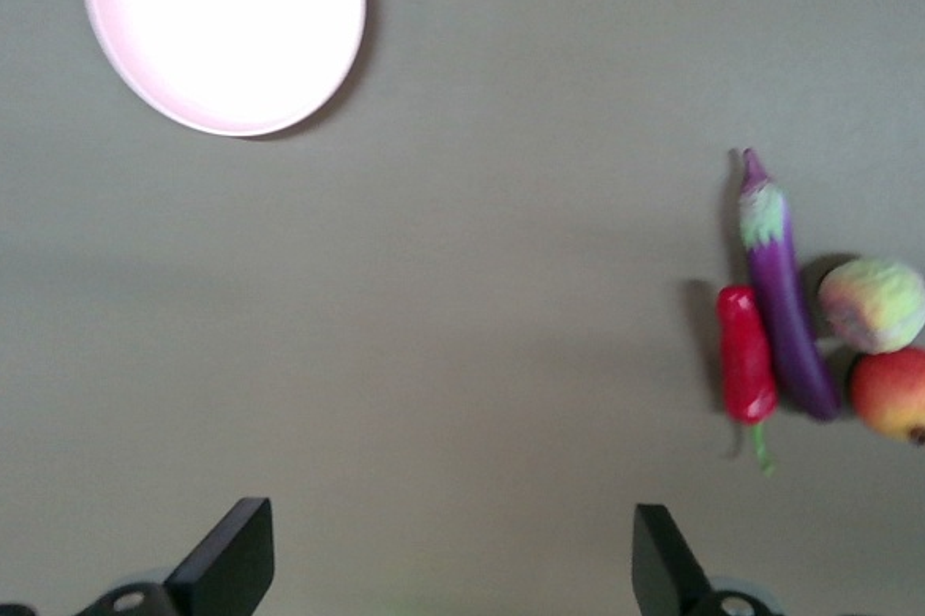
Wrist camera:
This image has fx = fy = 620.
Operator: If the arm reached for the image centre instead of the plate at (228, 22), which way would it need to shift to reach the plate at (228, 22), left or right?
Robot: Left.
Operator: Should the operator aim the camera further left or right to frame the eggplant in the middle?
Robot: Right.
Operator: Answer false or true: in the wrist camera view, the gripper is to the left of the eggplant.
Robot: True.
